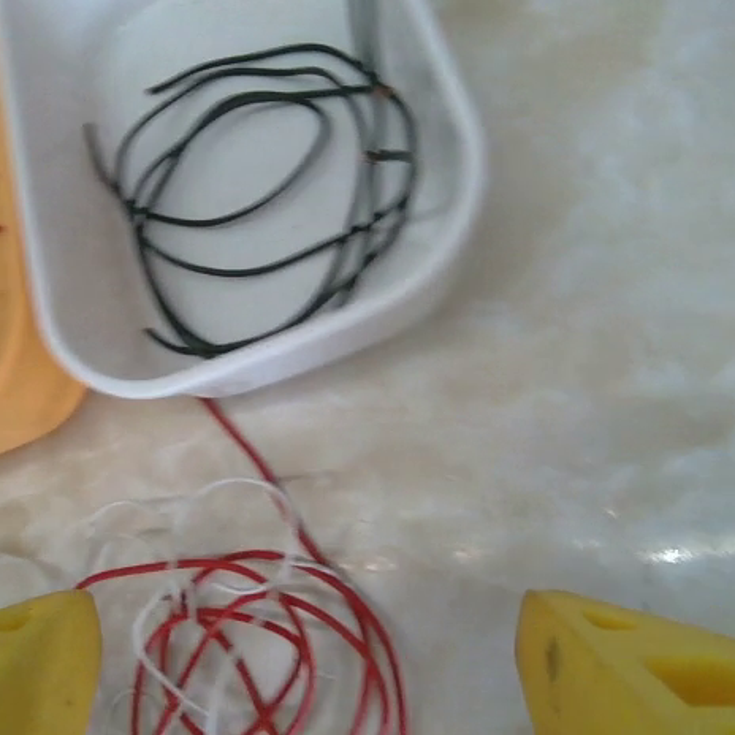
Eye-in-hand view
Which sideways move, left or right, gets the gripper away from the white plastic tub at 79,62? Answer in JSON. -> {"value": "right"}
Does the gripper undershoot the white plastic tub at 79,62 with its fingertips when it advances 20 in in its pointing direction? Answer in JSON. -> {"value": false}
